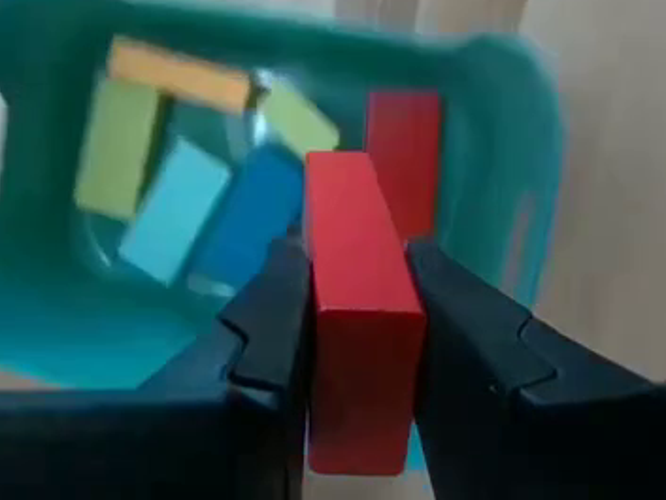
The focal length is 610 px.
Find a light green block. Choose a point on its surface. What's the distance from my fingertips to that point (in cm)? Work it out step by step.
Where the fingertips would meet: at (349, 273), depth ≈ 11.0 cm
Light green block: at (121, 131), depth ≈ 27.2 cm
Forward = object depth − fingertip depth = 27.2 − 11.0 = 16.2 cm
Right of the fingertips ≈ -8.6 cm
Down from the fingertips ≈ -3.5 cm
Distance = √(forward² + right² + down²) = √(16.2² + (-8.6)² + (-3.5)²) = 18.7 cm
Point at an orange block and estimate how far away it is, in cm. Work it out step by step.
Position in the image: (197, 82)
Edges: (110, 55), (248, 96)
Apparent size = √((248 − 110)² + (96 − 55)²) = 144 px
True size ≈ 6.2 cm
Distance from the camera = focal length × true size ÷ apparent size = 610 × 6.2 ÷ 144 = 26.3 cm
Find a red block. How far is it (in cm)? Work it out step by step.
Position in the image: (368, 304)
Edges: (317, 314), (422, 312)
Apparent size = √((422 − 317)² + (314 − 312)²) = 105 px
True size ≈ 1.4 cm
Distance from the camera = focal length × true size ÷ apparent size = 610 × 1.4 ÷ 105 = 8.1 cm
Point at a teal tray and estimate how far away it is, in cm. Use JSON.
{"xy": [63, 319], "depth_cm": 26.3}
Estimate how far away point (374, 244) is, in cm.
9.7
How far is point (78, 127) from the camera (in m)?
0.285
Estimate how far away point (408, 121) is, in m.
0.253
